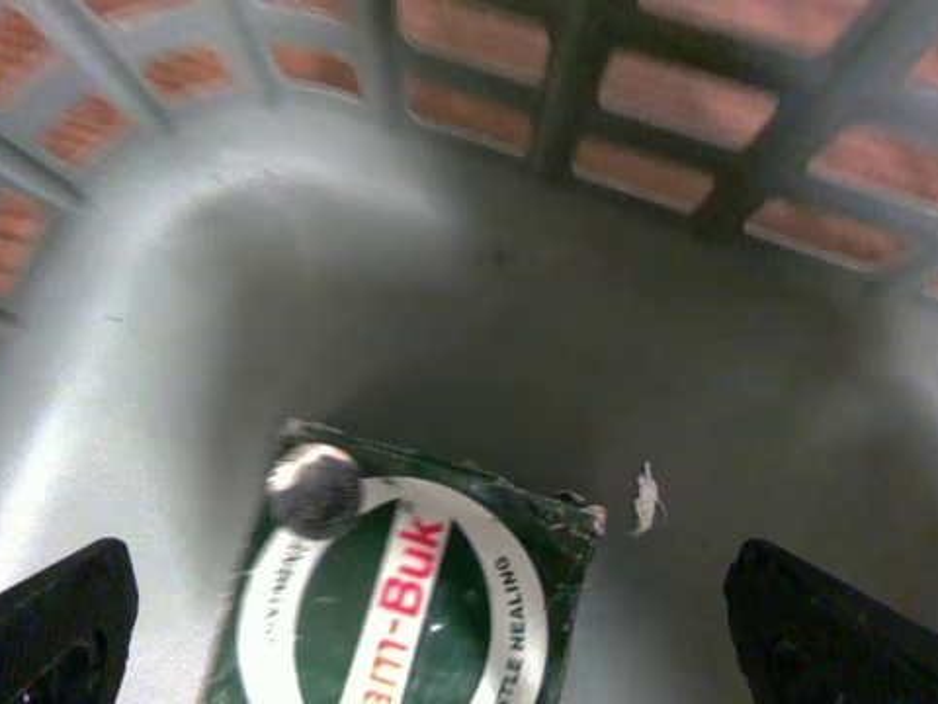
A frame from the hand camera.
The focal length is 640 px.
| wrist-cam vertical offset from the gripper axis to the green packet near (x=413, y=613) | Down: 2.1 cm. |
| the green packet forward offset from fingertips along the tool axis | 1.3 cm. |
